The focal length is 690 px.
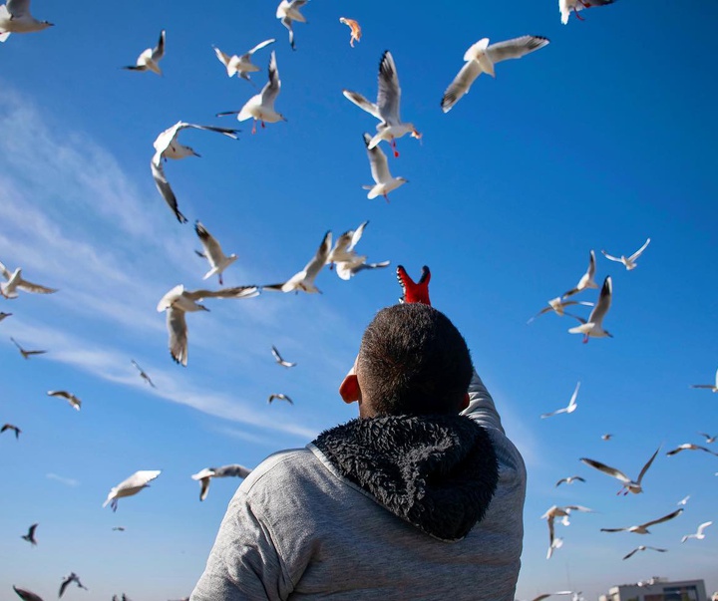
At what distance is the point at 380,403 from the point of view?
172 cm

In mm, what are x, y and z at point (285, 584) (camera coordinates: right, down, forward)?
(-158, 614, 1485)

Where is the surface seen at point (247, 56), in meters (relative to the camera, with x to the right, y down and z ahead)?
(-1.54, -3.38, 9.51)

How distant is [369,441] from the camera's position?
62.4 inches

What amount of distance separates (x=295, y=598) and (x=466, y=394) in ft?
2.19

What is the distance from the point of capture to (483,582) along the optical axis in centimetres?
166

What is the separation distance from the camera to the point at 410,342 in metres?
1.70

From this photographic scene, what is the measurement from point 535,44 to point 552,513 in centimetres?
831

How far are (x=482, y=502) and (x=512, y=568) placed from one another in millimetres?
305

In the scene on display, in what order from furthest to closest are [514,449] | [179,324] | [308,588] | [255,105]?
[255,105], [179,324], [514,449], [308,588]

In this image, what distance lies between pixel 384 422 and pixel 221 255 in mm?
5918

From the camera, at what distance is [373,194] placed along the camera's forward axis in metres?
9.07

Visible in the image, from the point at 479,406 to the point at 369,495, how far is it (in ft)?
2.84

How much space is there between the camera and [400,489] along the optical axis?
1.50 metres

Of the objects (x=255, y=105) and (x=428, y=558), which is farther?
(x=255, y=105)

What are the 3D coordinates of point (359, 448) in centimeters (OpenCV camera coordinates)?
(0, 34, 157)

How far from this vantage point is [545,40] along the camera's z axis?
759 cm

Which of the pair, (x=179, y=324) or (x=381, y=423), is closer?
(x=381, y=423)

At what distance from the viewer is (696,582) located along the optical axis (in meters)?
44.8

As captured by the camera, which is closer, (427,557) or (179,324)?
(427,557)

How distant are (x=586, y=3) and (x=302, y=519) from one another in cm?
679

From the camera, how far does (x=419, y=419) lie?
5.29 ft

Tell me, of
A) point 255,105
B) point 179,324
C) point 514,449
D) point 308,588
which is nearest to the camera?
point 308,588
